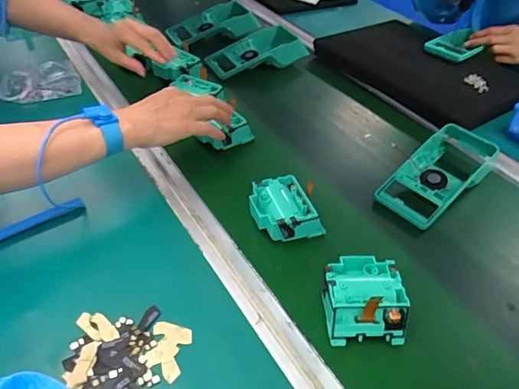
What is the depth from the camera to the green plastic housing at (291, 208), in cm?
52.5
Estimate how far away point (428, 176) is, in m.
0.568
